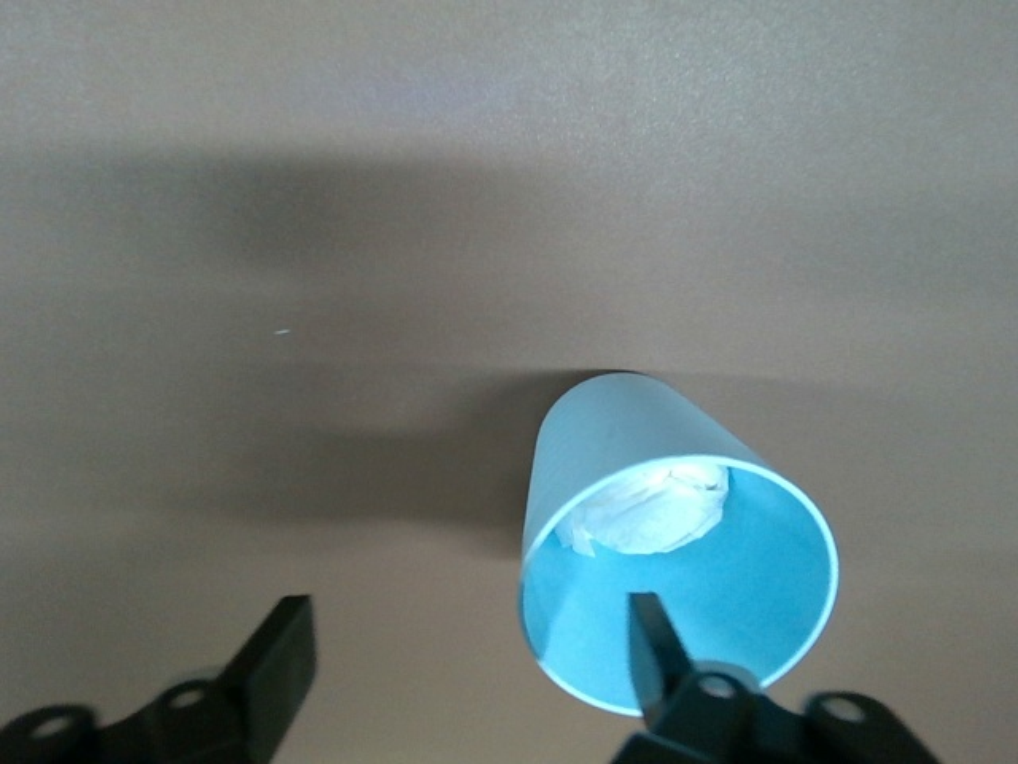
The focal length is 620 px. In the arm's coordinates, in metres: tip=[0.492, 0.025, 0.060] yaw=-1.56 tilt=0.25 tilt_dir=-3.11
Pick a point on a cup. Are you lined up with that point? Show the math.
Cup: at (637, 462)
Going straight down, the gripper lands at: (480, 485)
Offset right in the image: about 0.038 m
Offset up in the image: about 0.051 m
Image right, in the arm's axes = (cos(yaw), sin(yaw)) = (cos(-1.56), sin(-1.56)) = (0.011, -1.000)
Image up, in the arm's axes = (-sin(yaw), cos(yaw)) = (1.000, 0.011)
Move = offset right * image right + offset up * image up = 0.038 * (0.011, -1.000) + 0.051 * (1.000, 0.011) = (0.051, -0.037) m
Target = tip + move = (0.492, 0.025) + (0.051, -0.037) = (0.543, -0.012) m
Length of the move = sqrt(0.051^2 + (-0.037)^2) = 0.063 m
Lined up (within 0.02 m)? 0.063 >= 0.02, so no
